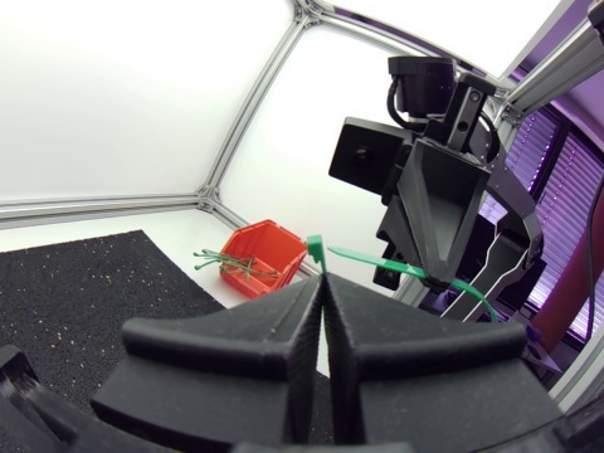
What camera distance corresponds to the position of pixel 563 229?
1847 mm

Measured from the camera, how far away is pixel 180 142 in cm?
73.4

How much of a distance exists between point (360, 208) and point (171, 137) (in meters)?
0.57

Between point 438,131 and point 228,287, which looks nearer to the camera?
point 438,131

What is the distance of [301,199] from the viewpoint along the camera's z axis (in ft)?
2.87

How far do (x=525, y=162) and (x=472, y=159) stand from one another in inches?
106.17

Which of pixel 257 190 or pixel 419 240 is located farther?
pixel 257 190

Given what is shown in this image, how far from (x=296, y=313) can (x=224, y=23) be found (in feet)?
2.51

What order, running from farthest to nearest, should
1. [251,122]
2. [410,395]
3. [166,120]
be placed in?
[251,122], [166,120], [410,395]

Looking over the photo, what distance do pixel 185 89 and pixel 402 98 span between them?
1.992 feet

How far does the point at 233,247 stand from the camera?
637 mm

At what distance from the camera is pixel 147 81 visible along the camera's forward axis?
51.0cm

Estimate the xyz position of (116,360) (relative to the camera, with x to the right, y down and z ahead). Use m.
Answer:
(-0.252, 0.184, 0.294)

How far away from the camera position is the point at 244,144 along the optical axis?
91.8cm

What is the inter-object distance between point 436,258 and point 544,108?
9.833ft

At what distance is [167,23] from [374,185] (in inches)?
22.94

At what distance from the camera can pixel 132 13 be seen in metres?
0.36

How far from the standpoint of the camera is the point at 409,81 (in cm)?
20.8

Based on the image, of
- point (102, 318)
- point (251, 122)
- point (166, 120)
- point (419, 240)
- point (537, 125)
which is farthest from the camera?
point (537, 125)

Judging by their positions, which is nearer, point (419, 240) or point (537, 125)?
point (419, 240)

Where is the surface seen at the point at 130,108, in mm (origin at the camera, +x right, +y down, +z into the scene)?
(-391, -252, 517)

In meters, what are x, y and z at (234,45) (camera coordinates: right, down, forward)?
(-0.197, -0.495, 0.663)

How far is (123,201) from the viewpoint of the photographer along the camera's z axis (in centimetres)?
61.3
